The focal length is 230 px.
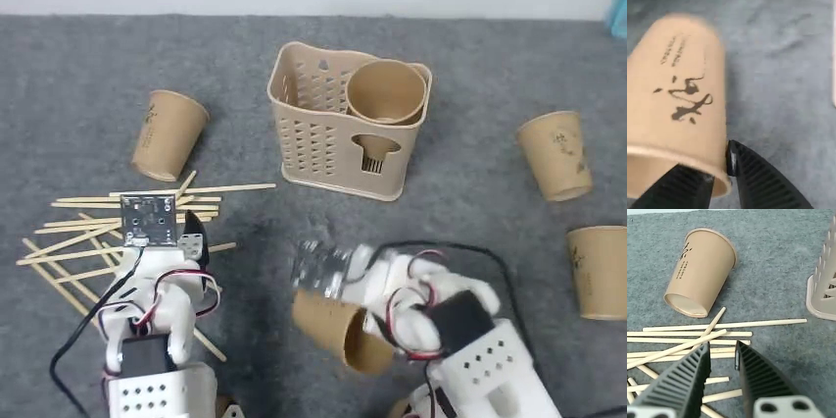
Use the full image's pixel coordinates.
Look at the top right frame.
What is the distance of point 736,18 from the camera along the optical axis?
193mm

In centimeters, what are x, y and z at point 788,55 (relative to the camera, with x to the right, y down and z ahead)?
(5.3, -4.5, 20.9)

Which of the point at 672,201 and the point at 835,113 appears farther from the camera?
the point at 835,113

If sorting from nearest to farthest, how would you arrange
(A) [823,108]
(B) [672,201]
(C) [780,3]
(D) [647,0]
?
(B) [672,201], (D) [647,0], (C) [780,3], (A) [823,108]

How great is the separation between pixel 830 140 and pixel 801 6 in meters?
0.137

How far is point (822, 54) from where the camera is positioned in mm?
218

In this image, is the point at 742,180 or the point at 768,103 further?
the point at 768,103

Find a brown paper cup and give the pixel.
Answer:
[662, 114]

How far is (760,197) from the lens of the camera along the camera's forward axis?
8.8cm

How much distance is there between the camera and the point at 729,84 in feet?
0.650

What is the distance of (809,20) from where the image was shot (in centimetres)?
20.9

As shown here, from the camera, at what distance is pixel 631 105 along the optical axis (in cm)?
9.4

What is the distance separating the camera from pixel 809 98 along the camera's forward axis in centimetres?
22.3

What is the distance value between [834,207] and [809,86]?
0.467 feet

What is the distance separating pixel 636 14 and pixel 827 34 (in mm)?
167

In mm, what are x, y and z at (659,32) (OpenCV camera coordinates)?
(-41, -41, 134)

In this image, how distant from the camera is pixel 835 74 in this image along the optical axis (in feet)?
0.733

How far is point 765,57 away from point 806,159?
4.47 inches
